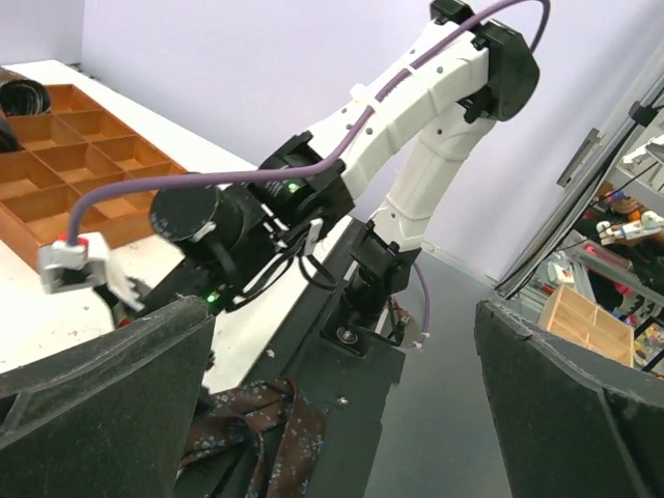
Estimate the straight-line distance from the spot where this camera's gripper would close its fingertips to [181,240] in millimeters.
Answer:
203

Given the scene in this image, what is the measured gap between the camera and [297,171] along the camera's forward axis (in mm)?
361

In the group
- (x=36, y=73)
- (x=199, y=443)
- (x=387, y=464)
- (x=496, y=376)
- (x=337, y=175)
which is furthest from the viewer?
(x=36, y=73)

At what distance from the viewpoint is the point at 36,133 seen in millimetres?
701

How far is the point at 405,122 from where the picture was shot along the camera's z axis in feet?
1.313

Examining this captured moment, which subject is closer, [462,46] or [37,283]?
[462,46]

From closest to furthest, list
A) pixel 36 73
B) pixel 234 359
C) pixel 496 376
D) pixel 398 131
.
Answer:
pixel 496 376 → pixel 398 131 → pixel 234 359 → pixel 36 73

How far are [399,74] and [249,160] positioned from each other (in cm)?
62.6

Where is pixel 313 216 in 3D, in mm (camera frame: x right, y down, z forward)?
(-15, -27, 381)

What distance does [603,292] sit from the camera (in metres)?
1.347

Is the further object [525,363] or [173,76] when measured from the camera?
[173,76]

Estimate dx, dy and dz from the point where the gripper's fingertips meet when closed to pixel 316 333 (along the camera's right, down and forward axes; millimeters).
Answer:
(-23, 98, 472)

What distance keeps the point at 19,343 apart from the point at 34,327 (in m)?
0.024

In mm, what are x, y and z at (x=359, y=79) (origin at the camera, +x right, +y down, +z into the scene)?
(52, -312, 827)

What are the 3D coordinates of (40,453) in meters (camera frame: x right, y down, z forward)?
(-0.046, 0.033, 0.072)

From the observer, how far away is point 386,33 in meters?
0.777

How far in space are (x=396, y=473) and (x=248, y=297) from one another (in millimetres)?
271

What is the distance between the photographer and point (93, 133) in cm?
77.7

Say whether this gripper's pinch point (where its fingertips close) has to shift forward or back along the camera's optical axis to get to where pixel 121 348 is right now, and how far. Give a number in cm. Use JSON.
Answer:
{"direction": "back", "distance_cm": 5.0}

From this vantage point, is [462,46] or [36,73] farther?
[36,73]

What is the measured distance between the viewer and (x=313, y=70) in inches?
33.36

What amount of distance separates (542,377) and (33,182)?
0.717 meters

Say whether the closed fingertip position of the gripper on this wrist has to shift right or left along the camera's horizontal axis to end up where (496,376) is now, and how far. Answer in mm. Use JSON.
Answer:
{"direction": "right", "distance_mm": 43}

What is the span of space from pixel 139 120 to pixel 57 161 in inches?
10.15

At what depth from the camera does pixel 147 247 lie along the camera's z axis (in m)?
0.632

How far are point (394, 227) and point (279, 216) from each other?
0.218 meters

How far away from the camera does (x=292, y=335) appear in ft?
1.985
